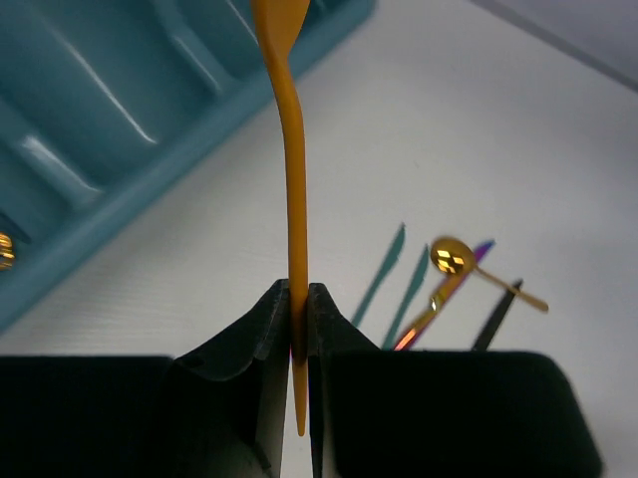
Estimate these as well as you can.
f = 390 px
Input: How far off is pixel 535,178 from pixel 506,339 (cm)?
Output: 20.9 centimetres
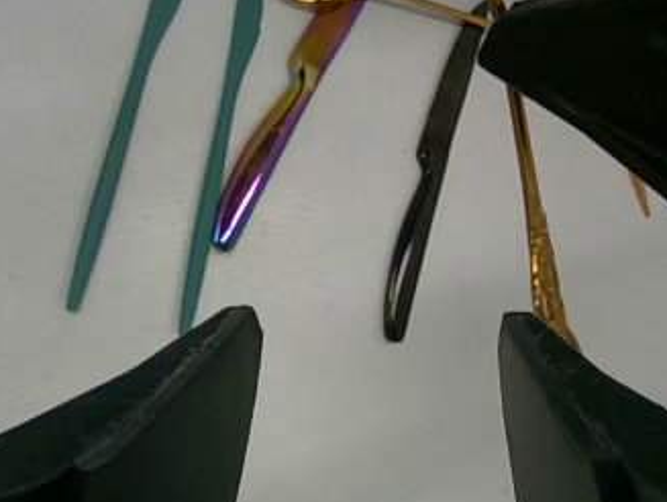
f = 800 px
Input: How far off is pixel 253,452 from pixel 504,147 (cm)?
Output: 22.6 centimetres
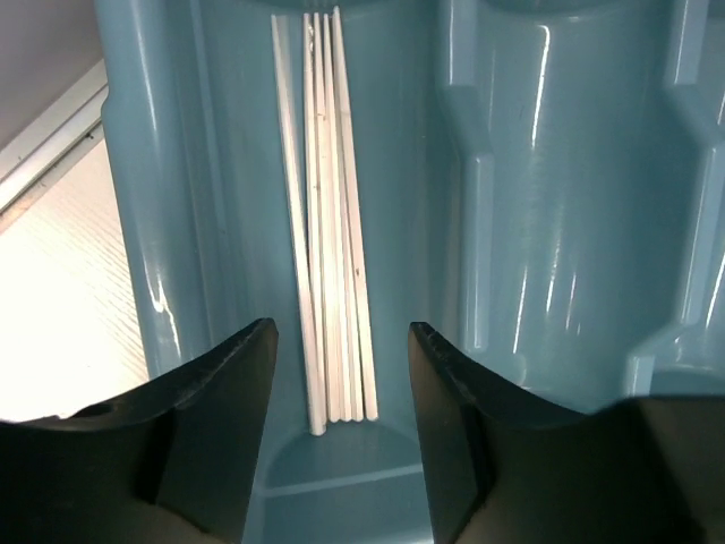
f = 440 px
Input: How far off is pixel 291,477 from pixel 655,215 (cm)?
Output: 23.9 centimetres
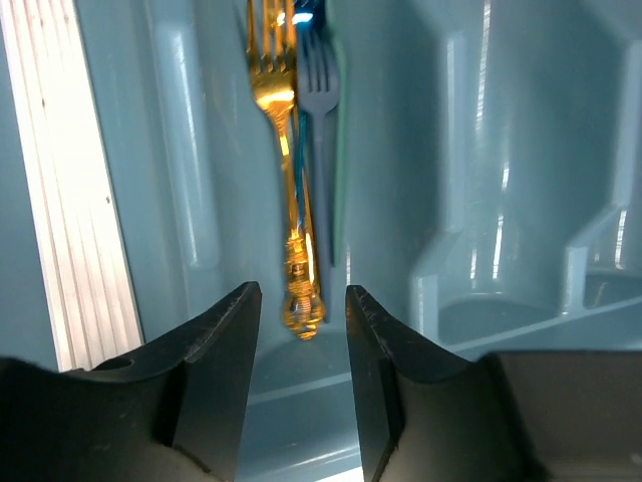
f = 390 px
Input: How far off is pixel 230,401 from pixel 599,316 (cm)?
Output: 26.6 centimetres
